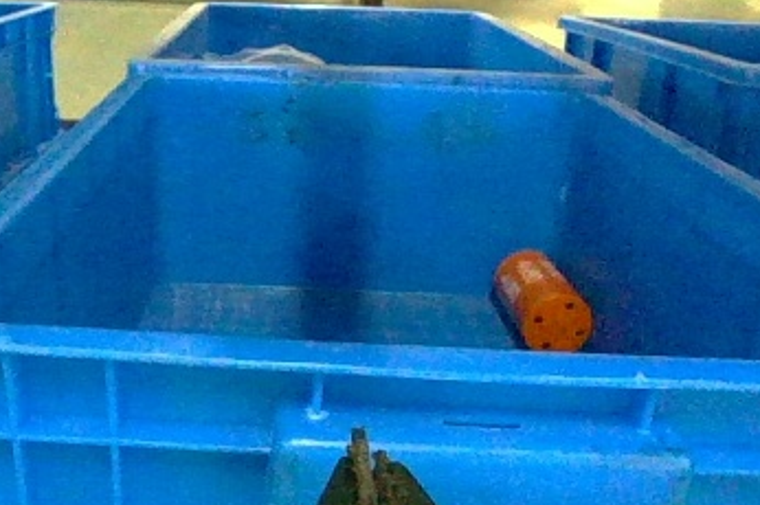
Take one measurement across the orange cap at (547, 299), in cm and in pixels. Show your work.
Actual size: about 4.6 cm
Edges: (514, 328), (568, 281)
Apparent size = sqrt((568 - 514)^2 + (328 - 281)^2) = 72 px
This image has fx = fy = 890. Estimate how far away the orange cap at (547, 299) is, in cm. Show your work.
Distance = focal length * actual size / apparent size = 890 * 4.6 / 72 = 56.9 cm
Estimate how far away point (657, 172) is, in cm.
47.5
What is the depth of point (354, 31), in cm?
103.9
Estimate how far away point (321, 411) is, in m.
0.227
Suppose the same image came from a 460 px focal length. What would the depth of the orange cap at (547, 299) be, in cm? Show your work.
Distance = focal length * actual size / apparent size = 460 * 4.6 / 72 = 29.4 cm
